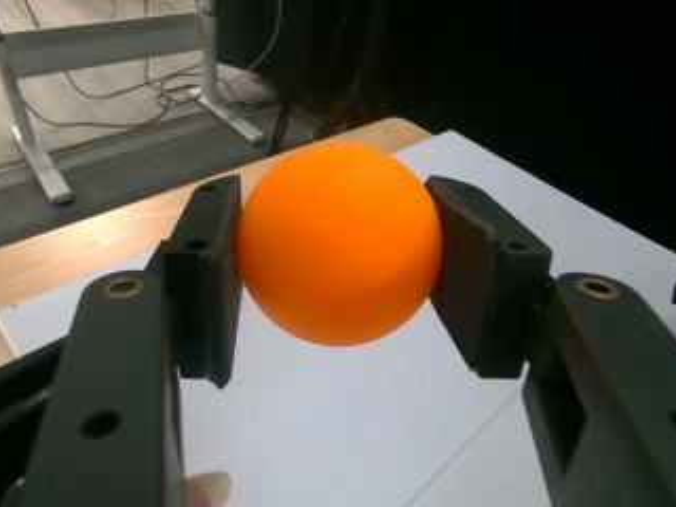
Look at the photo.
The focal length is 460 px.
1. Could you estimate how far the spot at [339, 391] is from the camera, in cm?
approx. 34.4 cm
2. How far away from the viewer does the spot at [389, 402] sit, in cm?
approx. 34.5 cm
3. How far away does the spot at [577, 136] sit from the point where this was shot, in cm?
approx. 125.7 cm
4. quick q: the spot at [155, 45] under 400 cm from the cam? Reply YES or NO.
YES
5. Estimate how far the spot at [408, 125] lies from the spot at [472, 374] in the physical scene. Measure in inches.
approx. 18.6 in
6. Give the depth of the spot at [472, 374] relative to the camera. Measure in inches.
approx. 14.9 in
